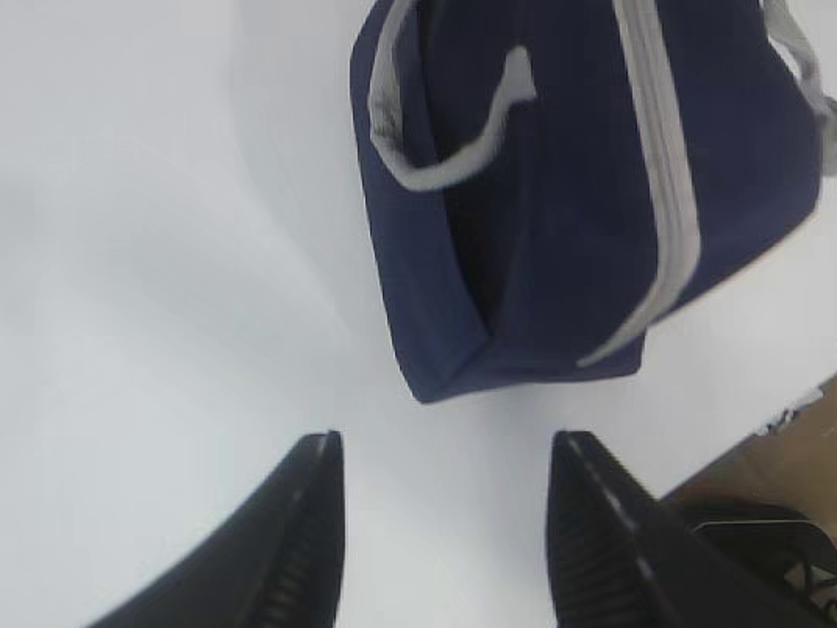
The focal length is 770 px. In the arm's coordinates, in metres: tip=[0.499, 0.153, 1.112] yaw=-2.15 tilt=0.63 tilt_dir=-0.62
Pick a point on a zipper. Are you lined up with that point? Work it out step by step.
Zipper: at (647, 61)
Spot straight below the gripper: (423, 489)
Gap right in the picture ≈ 0.070 m
Gap up in the picture ≈ 0.138 m
Picture right, in the arm's axes = (cos(yaw), sin(yaw)) = (cos(-2.15), sin(-2.15)) = (-0.547, -0.837)
Picture up, in the arm's axes = (-sin(yaw), cos(yaw)) = (0.837, -0.547)
Move = gap right × picture right + gap up × picture up = 0.070 × (-0.547, -0.837) + 0.138 × (0.837, -0.547) = (0.077, -0.134) m
New position = tip + move = (0.499, 0.153) + (0.077, -0.134) = (0.576, 0.019) m
Length of the move = √(0.077² + (-0.134)²) = 0.155 m
Lined up (within 0.02 m)? 0.155 ≥ 0.02, so no
